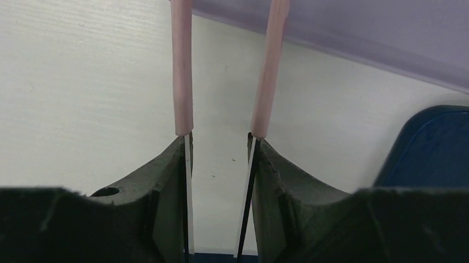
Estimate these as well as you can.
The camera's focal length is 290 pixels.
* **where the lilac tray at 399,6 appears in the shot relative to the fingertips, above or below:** above
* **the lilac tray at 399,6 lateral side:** right
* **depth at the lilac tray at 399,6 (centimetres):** 16
